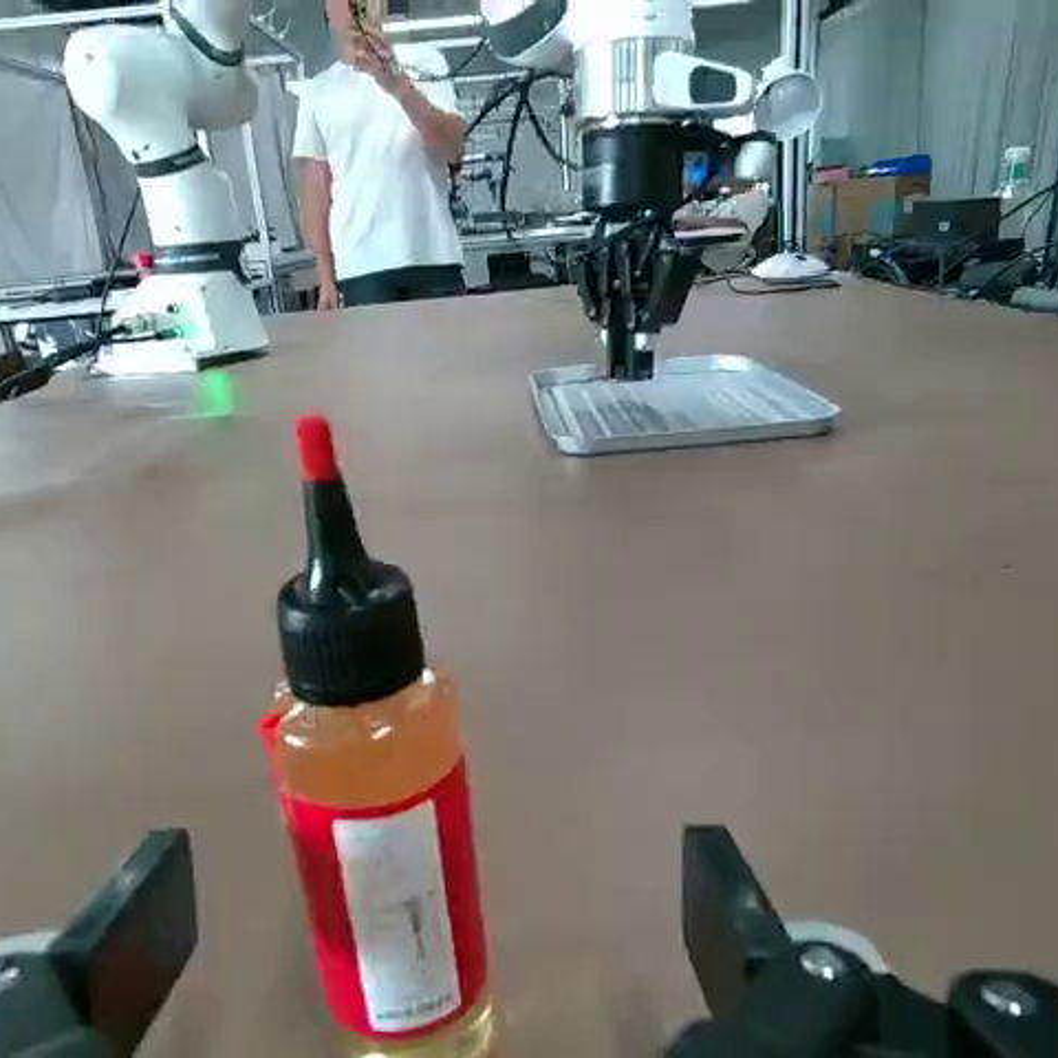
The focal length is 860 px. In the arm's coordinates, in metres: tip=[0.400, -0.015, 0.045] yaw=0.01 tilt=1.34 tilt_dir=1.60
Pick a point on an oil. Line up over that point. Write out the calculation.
Oil: pixel (373, 832)
Spot straight below the gripper: (445, 831)
Gap right in the picture ≈ -0.009 m
Gap up in the picture ≈ -0.017 m
Picture right, in the arm's axes = (cos(yaw), sin(yaw)) = (cos(0.01), sin(0.01)) = (1.000, 0.010)
Picture up, in the arm's axes = (-sin(yaw), cos(yaw)) = (-0.010, 1.000)
Move = gap right · picture right + gap up · picture up = -0.009 · (1.000, 0.010) + (-0.017) · (-0.010, 1.000) = (-0.009, -0.017) m
New position = tip + move = (0.400, -0.015) + (-0.009, -0.017) = (0.391, -0.032) m
Distance to move = √((-0.009)² + (-0.017)²) = 0.019 m
Already lined up (within 0.02 m)? 0.019 < 0.02, so yes
